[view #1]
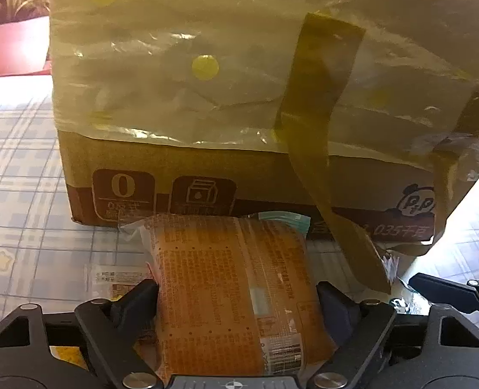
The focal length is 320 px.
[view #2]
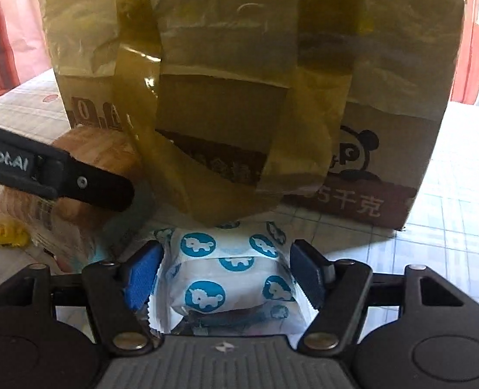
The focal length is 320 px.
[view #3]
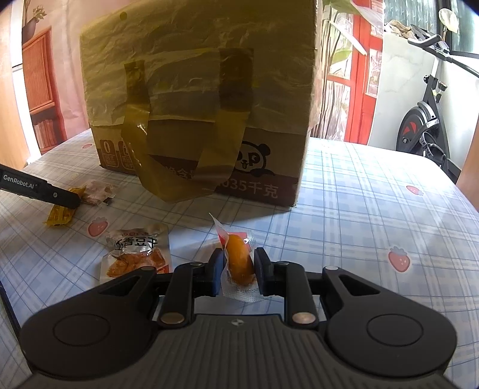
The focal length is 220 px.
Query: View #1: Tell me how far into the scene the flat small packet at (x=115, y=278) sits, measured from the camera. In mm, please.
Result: Approximately 170 mm.
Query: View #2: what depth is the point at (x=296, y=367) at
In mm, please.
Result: Approximately 52 mm.
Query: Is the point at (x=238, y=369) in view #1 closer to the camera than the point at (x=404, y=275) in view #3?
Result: Yes.
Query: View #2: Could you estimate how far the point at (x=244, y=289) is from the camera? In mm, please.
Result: Approximately 119 mm.
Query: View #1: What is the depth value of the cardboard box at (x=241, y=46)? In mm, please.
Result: Approximately 119 mm.
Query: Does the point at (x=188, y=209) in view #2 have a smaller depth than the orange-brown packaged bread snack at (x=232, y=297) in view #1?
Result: No.
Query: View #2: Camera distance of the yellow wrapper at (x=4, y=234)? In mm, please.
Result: Approximately 185 mm.
